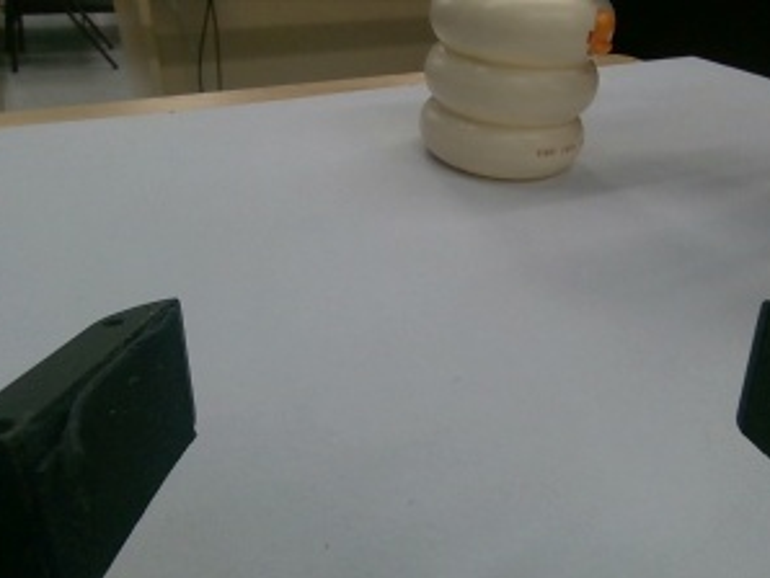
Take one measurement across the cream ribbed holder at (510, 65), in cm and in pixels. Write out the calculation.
Actual span ~ 9.4 cm
Opposite edges: (430, 90), (595, 90)
Span in pixels = 595 - 430 = 165 px
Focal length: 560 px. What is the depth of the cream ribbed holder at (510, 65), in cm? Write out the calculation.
Depth = focal length * actual span / span in pixels = 560 * 9.4 / 165 = 31.9 cm
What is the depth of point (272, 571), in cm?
14.1
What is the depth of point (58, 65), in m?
2.759
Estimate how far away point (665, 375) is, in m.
0.210
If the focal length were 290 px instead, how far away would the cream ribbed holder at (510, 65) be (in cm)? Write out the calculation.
Depth = focal length * actual span / span in pixels = 290 * 9.4 / 165 = 16.5 cm
